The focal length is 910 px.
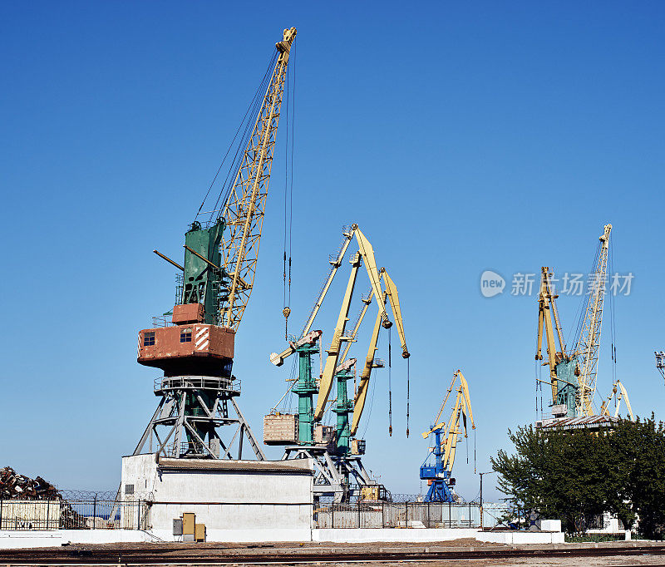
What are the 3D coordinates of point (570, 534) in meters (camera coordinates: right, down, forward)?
(19.96, 21.07, 75.94)

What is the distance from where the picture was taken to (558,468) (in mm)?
79812

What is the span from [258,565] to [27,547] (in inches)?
837

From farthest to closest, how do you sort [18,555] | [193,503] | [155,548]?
[193,503]
[155,548]
[18,555]

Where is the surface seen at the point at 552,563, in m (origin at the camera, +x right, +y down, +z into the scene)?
(11.11, 14.14, 45.81)

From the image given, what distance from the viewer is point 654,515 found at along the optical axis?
7762 centimetres

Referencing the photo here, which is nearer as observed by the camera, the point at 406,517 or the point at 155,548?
the point at 155,548

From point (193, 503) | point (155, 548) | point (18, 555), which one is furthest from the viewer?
point (193, 503)

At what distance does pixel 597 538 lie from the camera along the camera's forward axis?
7194cm

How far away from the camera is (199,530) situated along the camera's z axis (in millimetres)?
67625

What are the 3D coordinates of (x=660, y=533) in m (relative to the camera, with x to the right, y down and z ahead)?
(28.02, 21.34, 77.44)

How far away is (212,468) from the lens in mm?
70750

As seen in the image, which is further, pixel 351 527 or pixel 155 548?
pixel 351 527

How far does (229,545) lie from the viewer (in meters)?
62.3

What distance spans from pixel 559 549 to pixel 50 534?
3332 cm

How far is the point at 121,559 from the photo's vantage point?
44469 mm

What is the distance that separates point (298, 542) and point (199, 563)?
24736 millimetres

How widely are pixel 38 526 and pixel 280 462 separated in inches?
811

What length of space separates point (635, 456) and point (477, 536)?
17592 millimetres

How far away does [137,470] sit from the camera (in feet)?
239

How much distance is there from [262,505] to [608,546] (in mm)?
26273

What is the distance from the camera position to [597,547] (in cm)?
6178

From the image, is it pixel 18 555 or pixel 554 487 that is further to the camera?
pixel 554 487
